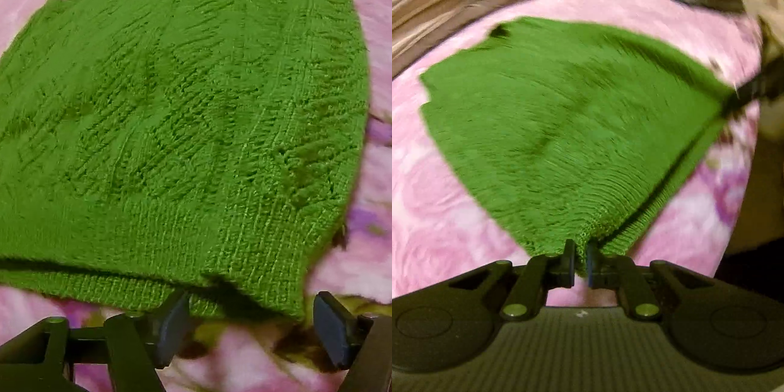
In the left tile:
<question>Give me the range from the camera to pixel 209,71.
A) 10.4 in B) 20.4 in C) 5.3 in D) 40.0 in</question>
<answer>A)</answer>
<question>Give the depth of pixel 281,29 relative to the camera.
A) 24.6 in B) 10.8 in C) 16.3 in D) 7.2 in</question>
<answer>B)</answer>
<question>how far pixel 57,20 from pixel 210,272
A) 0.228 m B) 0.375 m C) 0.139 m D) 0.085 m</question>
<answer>B)</answer>
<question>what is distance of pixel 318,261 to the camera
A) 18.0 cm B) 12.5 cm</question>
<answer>A)</answer>
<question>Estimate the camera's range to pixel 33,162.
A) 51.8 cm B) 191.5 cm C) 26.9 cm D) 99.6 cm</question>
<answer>C)</answer>
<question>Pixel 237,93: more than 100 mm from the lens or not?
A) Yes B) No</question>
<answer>A)</answer>
